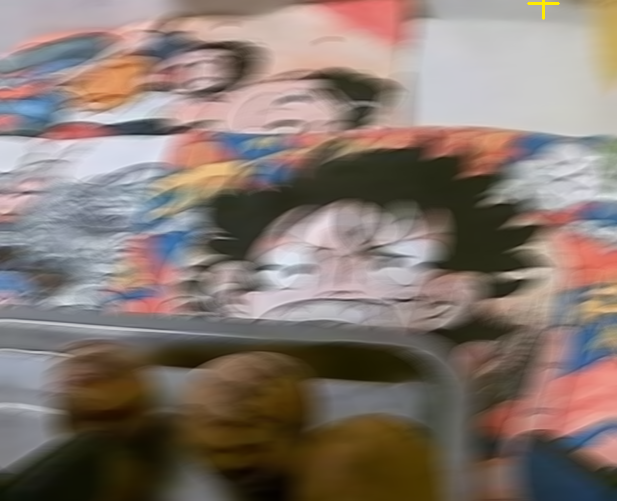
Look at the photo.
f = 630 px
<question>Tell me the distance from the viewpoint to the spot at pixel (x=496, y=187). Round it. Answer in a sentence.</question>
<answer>The spot at pixel (x=496, y=187) lies at roughly 33 centimetres from the camera.</answer>
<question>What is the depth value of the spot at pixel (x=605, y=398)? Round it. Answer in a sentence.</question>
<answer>The spot at pixel (x=605, y=398) has a depth from the camera of 22 centimetres.</answer>
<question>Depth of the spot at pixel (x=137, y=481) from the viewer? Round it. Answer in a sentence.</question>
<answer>The spot at pixel (x=137, y=481) appears at a camera distance of 23 centimetres.</answer>
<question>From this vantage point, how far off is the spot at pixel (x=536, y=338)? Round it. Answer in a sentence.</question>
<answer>The spot at pixel (x=536, y=338) is at a depth of 26 centimetres.</answer>
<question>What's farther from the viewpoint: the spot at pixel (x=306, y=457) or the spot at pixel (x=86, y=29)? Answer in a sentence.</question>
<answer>Of the spot at pixel (x=306, y=457) and the spot at pixel (x=86, y=29), the more distant from the viewpoint is the spot at pixel (x=86, y=29).</answer>
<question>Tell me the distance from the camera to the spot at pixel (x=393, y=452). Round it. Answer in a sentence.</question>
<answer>Along the camera's viewing axis, the spot at pixel (x=393, y=452) is 20 centimetres out.</answer>
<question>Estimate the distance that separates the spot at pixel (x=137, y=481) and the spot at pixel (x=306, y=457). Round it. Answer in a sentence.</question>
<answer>The actual distance between the spot at pixel (x=137, y=481) and the spot at pixel (x=306, y=457) is close to 7 centimetres.</answer>
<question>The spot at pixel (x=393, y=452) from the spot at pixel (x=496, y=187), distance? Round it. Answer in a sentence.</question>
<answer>In the real scene, the spot at pixel (x=393, y=452) and the spot at pixel (x=496, y=187) are separated by 18 centimetres, point to point.</answer>
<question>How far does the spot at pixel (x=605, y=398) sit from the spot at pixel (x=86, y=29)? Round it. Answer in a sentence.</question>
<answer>The direct distance between the spot at pixel (x=86, y=29) and the spot at pixel (x=605, y=398) works out to 52 centimetres.</answer>
